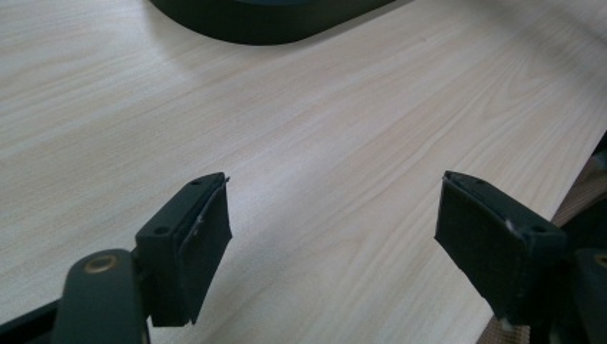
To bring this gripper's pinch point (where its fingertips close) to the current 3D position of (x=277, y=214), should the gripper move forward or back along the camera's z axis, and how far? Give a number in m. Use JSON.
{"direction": "forward", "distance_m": 0.039}

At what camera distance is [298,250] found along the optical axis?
14.6 centimetres

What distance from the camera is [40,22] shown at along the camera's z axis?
0.569 ft

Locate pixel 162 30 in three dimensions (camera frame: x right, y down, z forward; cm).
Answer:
(-8.7, -8.7, 19.1)

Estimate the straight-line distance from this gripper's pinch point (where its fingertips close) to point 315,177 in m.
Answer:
0.054

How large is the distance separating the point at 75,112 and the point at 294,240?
12.5 centimetres

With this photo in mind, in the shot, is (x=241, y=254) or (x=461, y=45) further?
(x=461, y=45)

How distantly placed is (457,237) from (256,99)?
13.3 cm

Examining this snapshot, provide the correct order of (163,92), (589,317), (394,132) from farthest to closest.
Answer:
(394,132), (163,92), (589,317)

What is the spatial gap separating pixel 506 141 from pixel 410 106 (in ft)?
0.239

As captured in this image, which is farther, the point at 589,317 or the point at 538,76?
the point at 538,76

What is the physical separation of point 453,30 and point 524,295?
0.262 metres

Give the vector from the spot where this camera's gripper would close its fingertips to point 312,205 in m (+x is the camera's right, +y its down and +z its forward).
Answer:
(-0.005, 0.010, 0.045)

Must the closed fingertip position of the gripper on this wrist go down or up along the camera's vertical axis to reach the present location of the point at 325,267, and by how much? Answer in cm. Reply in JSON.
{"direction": "down", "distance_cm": 3.7}

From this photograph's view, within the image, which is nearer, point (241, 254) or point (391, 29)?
point (241, 254)

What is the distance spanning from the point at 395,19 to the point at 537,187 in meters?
0.165

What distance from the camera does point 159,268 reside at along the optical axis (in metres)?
0.067

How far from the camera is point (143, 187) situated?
14.4 centimetres

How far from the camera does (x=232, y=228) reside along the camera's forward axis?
14.4cm

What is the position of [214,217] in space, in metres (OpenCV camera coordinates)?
(-0.026, 0.013, 0.088)

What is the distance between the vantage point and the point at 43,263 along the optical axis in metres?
0.121

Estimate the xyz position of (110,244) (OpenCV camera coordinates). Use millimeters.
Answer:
(-81, 30, 129)

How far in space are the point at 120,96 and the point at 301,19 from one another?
117 mm

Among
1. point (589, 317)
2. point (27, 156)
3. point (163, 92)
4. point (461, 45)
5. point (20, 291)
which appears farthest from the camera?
point (461, 45)

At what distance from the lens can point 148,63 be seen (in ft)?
0.581

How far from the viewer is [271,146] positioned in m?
0.170

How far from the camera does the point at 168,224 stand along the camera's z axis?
7.1 cm
